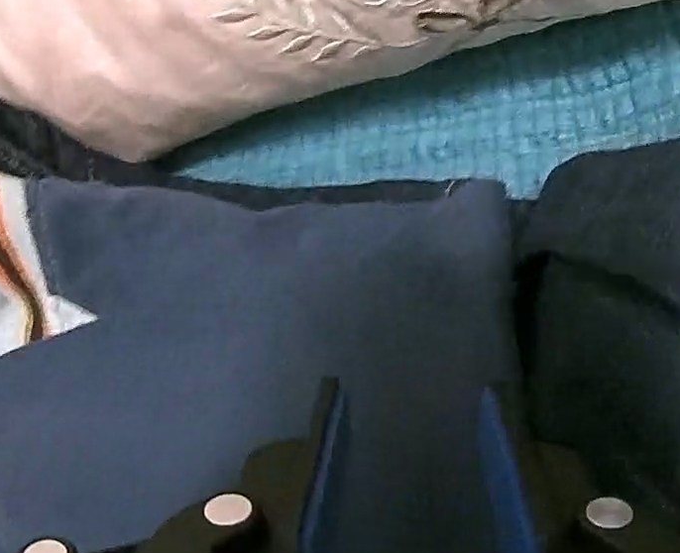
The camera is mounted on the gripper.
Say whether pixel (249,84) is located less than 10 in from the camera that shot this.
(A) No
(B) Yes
(B) Yes
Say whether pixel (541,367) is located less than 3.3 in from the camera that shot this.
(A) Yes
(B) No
(B) No
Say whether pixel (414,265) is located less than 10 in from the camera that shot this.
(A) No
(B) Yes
(B) Yes
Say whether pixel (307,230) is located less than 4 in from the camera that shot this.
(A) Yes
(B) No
(B) No
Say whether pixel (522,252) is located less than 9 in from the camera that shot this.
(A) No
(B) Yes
(B) Yes
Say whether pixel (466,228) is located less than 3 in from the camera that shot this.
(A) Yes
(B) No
(B) No
